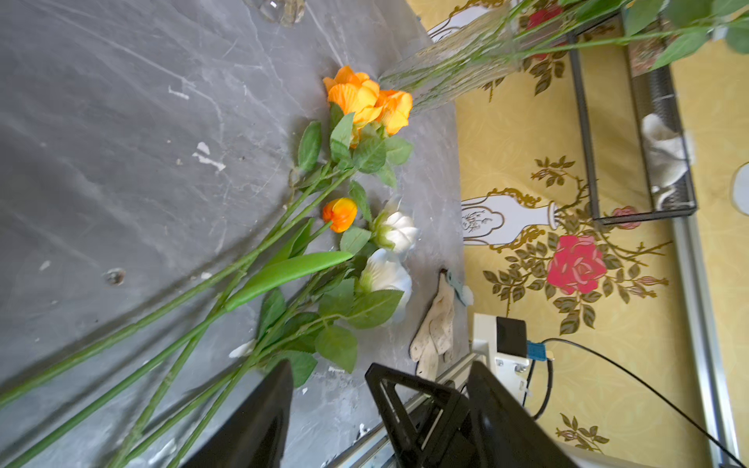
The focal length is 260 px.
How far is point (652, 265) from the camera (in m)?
0.52
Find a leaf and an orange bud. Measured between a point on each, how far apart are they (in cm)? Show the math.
Leaf: pixel (375, 306), depth ≈ 26.8 cm
Orange bud: pixel (339, 211), depth ≈ 28.8 cm
Gap in the image plane ≈ 10.0 cm
Depth gap = 28.8 − 26.8 = 2.0 cm
Distance = √(gap in the image plane² + depth gap²) = √(10.0² + 2.0²) = 10.2 cm
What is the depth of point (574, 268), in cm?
59.7
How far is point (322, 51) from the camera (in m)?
0.33
